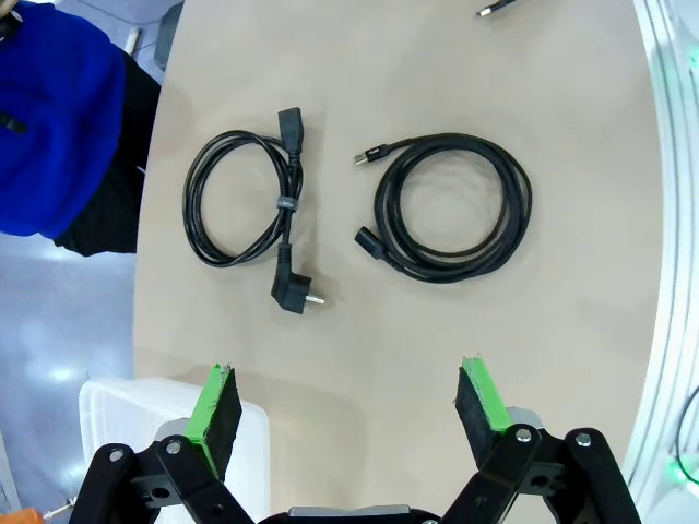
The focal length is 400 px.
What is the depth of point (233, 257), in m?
0.413
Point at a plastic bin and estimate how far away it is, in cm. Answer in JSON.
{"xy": [125, 412], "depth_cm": 40.5}
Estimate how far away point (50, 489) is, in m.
1.895
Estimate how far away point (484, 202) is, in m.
0.350
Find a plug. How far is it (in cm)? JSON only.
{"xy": [292, 294], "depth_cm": 36.8}
